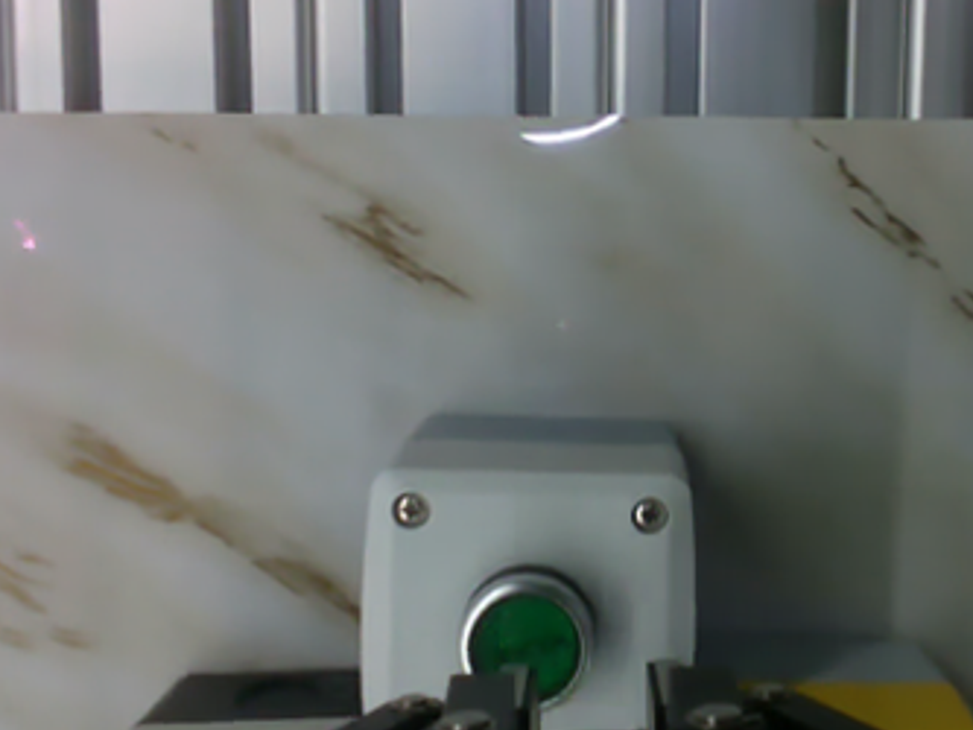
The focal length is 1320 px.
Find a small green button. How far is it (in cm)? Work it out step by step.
Position in the image: (527, 632)
Endpoints: (477, 622), (581, 662)
Apparent span = sqrt((581 - 477)**2 + (662 - 622)**2) = 111 px
Physical span ~ 2.3 cm
Distance = focal length * physical span / apparent span = 1320 * 2.3 / 111 = 27.4 cm
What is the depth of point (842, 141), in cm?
35.8
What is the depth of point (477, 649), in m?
0.275
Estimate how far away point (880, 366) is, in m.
0.364
